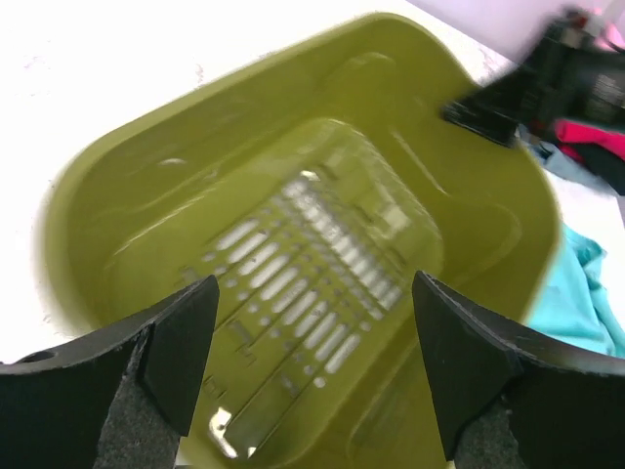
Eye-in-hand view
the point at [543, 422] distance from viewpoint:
6 cm.
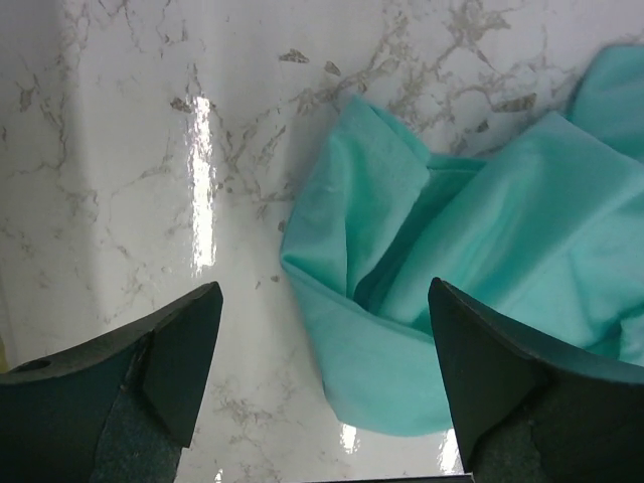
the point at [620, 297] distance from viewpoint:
27 cm.
